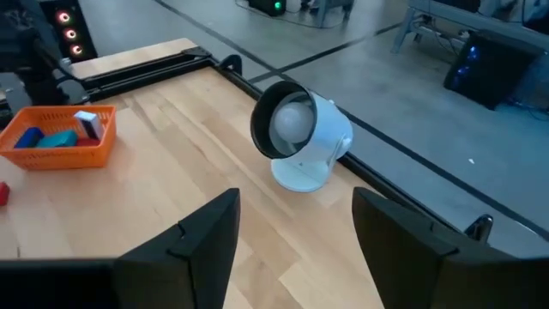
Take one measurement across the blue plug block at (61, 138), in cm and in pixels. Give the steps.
Real size ≈ 6.0 cm
Endpoints: (40, 140), (76, 138)
Size in the image = √((76 - 40)² + (140 - 138)²) = 36 px
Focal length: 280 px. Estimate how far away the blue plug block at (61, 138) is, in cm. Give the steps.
Distance from the camera = focal length × real size / size in the image = 280 × 6.0 / 36 = 46.7 cm
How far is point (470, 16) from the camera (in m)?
2.37
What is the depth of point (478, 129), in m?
2.15
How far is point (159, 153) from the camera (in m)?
0.51
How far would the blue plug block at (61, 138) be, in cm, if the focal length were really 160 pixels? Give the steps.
Distance from the camera = focal length × real size / size in the image = 160 × 6.0 / 36 = 26.7 cm
